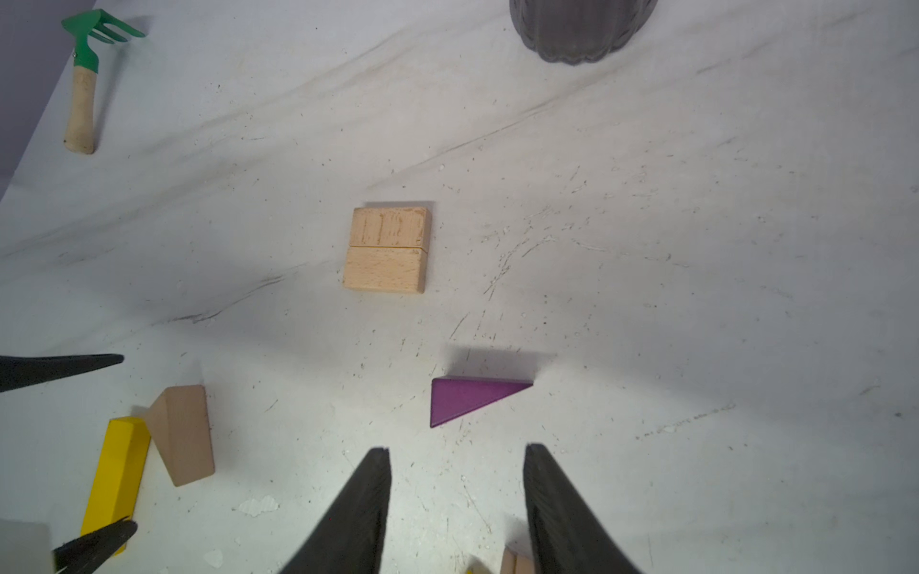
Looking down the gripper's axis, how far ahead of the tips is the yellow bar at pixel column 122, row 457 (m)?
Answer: about 0.109 m
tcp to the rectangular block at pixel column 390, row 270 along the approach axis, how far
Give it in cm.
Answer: about 15.1 cm
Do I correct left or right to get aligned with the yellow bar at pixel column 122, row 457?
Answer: left
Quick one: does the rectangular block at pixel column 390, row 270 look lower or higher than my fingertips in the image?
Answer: higher
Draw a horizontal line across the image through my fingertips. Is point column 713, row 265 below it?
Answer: no
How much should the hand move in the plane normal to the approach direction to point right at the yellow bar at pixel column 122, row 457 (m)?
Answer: left by 0.270 m; down by 0.147 m
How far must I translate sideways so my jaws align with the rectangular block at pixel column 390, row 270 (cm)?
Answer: left by 4.8 cm
